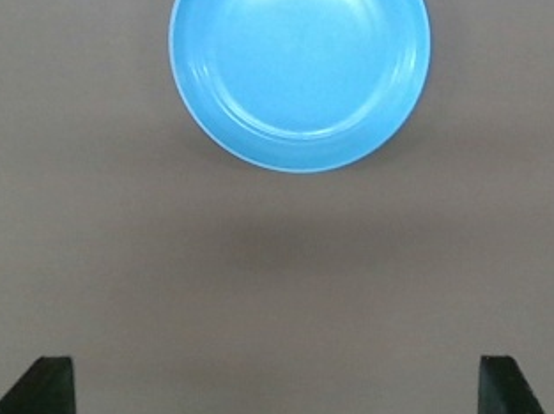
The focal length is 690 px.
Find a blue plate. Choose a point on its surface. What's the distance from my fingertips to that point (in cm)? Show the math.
Where the fingertips would meet: pixel (279, 371), depth ≈ 16.4 cm
Blue plate: pixel (300, 43), depth ≈ 53.8 cm
Forward = object depth − fingertip depth = 53.8 − 16.4 = 37.4 cm
Right of the fingertips ≈ -0.7 cm
Down from the fingertips ≈ -11.6 cm
Total distance = √(forward² + right² + down²) = √(37.4² + (-0.7)² + (-11.6)²) = 39.2 cm
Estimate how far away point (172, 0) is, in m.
0.539
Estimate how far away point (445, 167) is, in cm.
56.4
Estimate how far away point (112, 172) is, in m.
0.564
